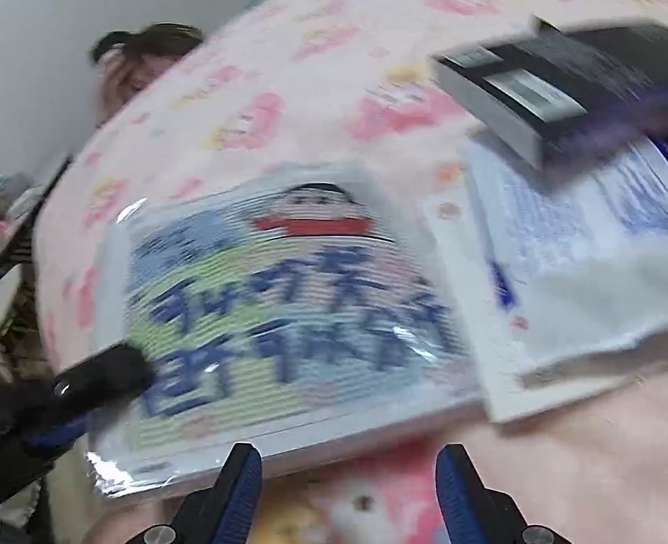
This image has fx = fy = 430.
Input: Where in the image do you see a packet, and how far from the camera (in millimeters)?
Output: (275, 310), 160 millimetres
Input: Where in the image do you see a white sachet, and how far from the camera (in millimeters)?
Output: (592, 255), 132 millimetres
Input: Where in the image do you see a black box, and how far from the camera (in millimeters)?
Output: (584, 79), 160 millimetres
